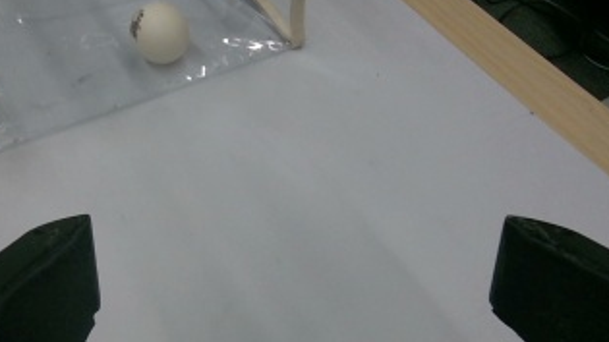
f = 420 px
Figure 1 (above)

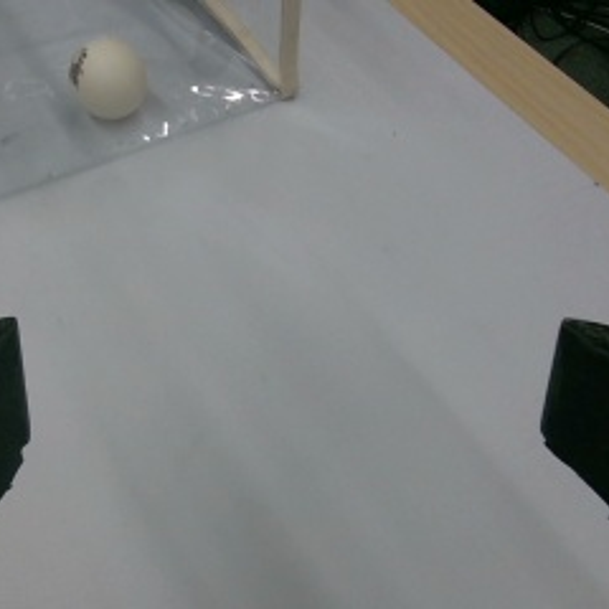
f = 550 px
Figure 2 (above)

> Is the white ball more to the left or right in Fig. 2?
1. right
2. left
2. left
